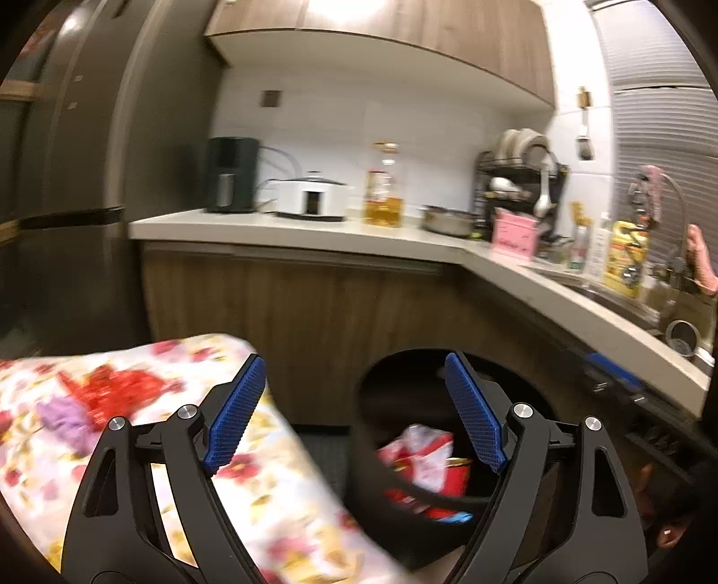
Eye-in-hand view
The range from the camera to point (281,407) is 86 centimetres.
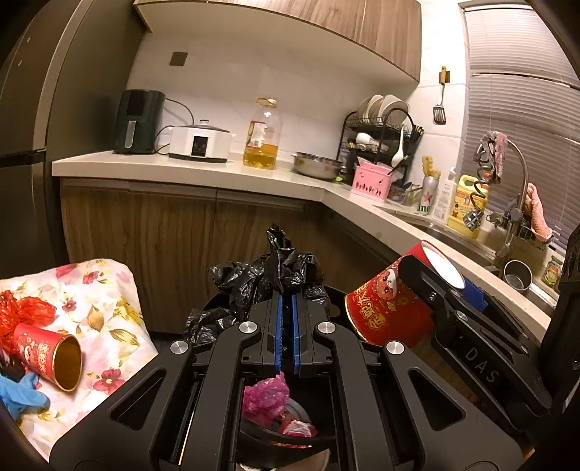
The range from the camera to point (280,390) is 32 centimetres.
